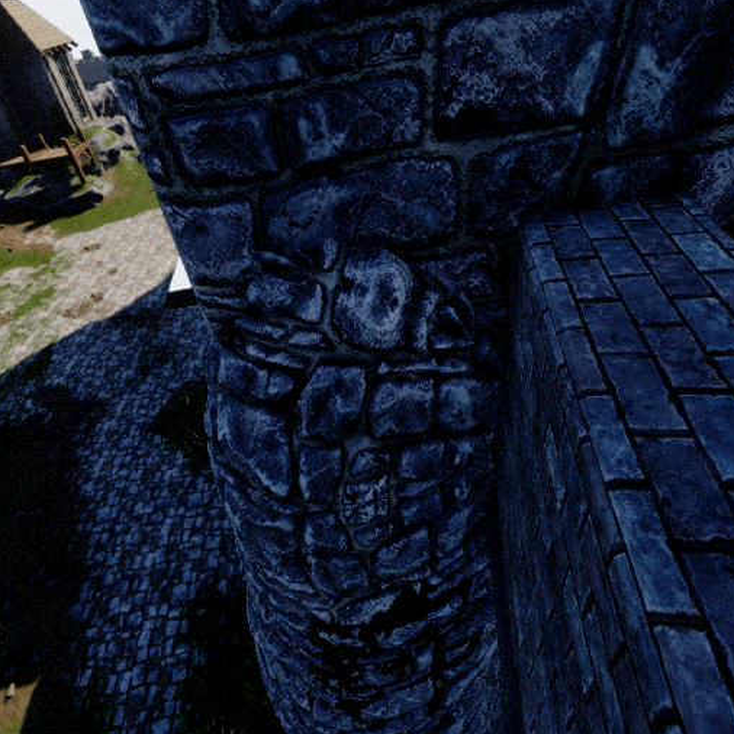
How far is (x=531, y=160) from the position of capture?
2.61m

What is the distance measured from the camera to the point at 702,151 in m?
2.63

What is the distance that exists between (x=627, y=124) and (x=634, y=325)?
4.34 feet

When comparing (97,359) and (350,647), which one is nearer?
(350,647)

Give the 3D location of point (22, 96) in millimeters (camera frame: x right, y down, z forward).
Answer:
(-25910, -20315, 32017)

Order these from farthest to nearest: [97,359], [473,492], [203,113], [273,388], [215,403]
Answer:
[97,359], [473,492], [215,403], [273,388], [203,113]

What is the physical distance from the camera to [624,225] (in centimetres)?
262

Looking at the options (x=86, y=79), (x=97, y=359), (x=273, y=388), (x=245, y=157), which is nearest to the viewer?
(x=245, y=157)

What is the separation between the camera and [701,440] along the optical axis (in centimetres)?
156

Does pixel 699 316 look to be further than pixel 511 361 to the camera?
No

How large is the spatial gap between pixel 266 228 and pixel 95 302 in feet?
79.2

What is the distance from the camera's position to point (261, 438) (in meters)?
3.12

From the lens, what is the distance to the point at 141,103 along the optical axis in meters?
2.15

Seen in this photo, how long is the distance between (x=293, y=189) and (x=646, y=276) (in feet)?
5.92

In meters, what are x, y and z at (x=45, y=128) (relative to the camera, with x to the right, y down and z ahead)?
(-25.19, -18.68, 33.63)

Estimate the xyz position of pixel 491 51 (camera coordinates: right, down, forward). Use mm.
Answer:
(592, -1529, 2212)

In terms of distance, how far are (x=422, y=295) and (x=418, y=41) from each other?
4.51 feet

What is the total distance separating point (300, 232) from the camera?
104 inches

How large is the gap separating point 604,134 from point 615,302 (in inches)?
43.7

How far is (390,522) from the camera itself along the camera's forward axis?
3621mm

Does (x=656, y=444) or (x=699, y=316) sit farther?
(x=699, y=316)

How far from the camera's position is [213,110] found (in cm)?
216

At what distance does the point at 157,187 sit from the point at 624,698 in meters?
2.88
